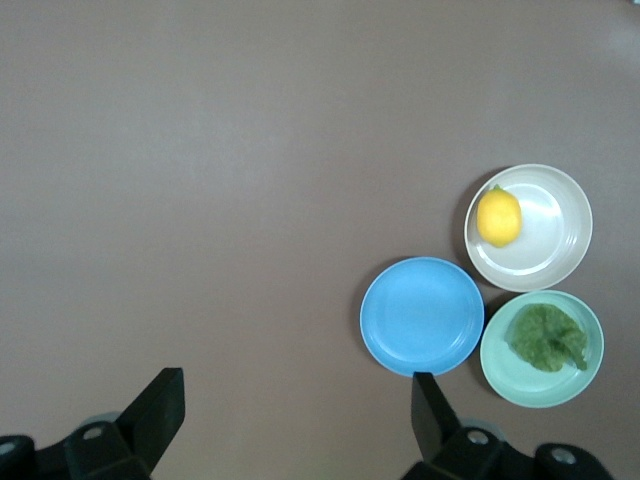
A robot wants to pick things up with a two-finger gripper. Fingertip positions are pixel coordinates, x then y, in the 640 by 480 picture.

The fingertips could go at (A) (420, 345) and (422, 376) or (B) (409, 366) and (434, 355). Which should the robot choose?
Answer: A

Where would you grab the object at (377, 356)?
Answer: [[422, 348], [422, 373]]

